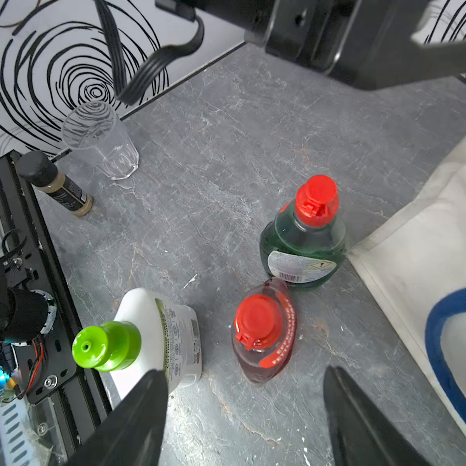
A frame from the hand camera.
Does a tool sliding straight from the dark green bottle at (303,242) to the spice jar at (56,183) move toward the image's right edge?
No.
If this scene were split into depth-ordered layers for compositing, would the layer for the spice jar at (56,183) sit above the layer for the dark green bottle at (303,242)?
No.
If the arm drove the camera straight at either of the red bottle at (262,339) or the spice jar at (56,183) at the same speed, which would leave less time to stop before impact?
The red bottle.
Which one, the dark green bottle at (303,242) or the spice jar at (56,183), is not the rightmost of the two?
The spice jar.
